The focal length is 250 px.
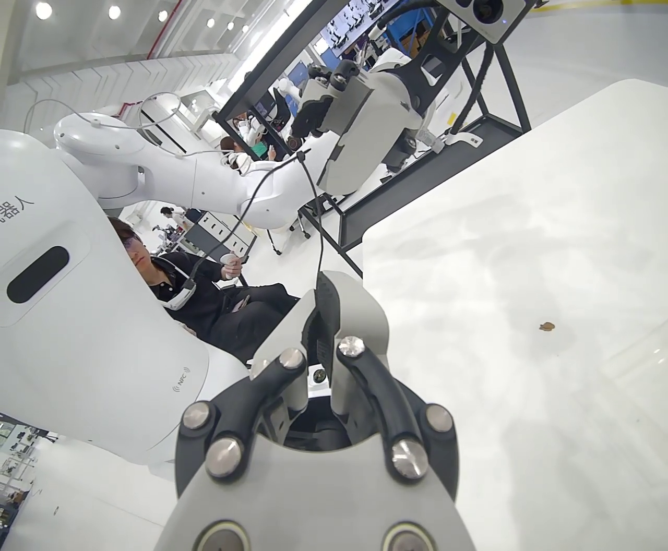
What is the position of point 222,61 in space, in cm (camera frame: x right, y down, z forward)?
(-191.1, -419.8, 465.5)

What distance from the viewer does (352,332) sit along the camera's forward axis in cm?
8.5

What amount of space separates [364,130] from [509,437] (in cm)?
29.8

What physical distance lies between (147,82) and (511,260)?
18.357 feet

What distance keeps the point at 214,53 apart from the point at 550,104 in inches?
230.39

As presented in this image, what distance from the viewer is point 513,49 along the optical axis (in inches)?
87.39

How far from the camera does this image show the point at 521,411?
236 mm

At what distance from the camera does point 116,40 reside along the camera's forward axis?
10.675 ft

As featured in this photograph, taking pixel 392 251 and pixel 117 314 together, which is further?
pixel 392 251

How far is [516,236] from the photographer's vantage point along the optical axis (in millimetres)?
355

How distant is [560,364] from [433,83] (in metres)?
0.30

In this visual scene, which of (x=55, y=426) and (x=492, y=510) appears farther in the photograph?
(x=55, y=426)

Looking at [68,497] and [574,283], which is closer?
[574,283]

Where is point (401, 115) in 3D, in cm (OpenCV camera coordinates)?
(5.4, -11.0, 16.5)

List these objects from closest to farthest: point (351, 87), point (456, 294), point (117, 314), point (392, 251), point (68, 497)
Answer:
point (351, 87) → point (117, 314) → point (456, 294) → point (392, 251) → point (68, 497)

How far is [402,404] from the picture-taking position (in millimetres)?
65

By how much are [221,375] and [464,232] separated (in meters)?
0.48

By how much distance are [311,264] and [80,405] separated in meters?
1.90

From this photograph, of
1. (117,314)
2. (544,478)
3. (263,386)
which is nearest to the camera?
(263,386)

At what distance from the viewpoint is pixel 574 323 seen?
0.25 m

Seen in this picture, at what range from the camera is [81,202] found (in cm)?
28.4

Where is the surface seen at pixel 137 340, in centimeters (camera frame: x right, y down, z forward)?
(-24.1, 8.2, 33.3)

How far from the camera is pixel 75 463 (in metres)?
2.05
